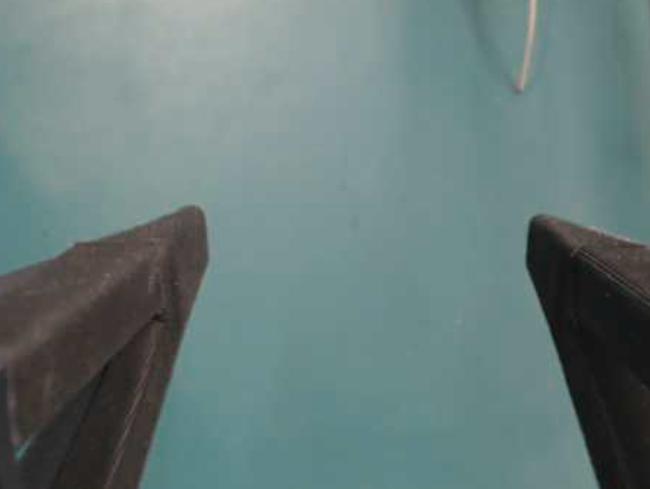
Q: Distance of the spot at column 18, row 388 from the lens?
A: Close to 0.101 m.
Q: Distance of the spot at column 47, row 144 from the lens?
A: Close to 0.303 m.
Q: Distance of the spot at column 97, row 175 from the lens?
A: Close to 0.297 m.
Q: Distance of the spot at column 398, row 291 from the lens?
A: Close to 0.281 m.
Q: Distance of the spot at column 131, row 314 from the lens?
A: Close to 0.134 m.
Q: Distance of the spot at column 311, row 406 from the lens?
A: Close to 0.263 m.
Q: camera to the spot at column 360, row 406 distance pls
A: Depth: 0.263 m.
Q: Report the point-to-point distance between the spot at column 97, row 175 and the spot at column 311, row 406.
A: That's roughly 0.102 m.
